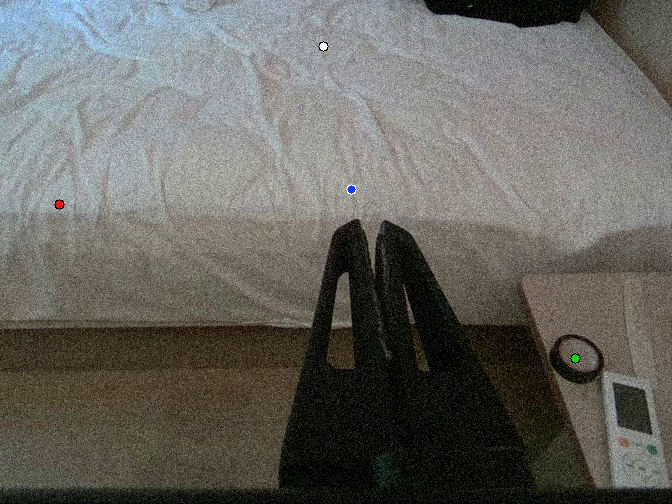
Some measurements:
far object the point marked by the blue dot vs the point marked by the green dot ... The point marked by the blue dot.
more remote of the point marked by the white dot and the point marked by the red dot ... The point marked by the white dot.
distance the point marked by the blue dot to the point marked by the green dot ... 14.1 in.
